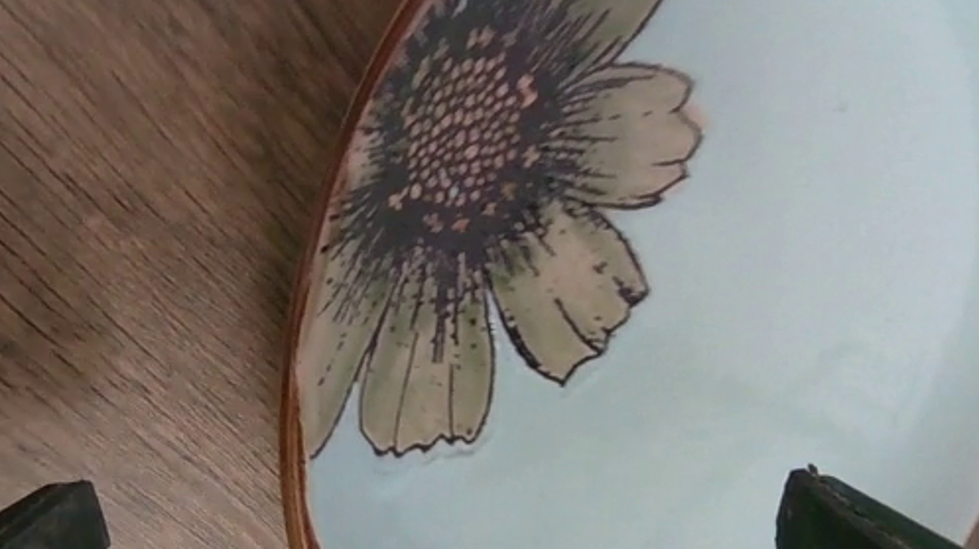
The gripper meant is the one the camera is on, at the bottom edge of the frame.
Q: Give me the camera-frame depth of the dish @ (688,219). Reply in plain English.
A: The depth at the dish is 0.147 m.
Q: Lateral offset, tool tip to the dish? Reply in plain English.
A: The lateral move that lines the hand up with the dish is 0.047 m right.
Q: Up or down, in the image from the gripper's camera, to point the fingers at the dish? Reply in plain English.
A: Pointing the TCP at the dish means moving it in the image up.
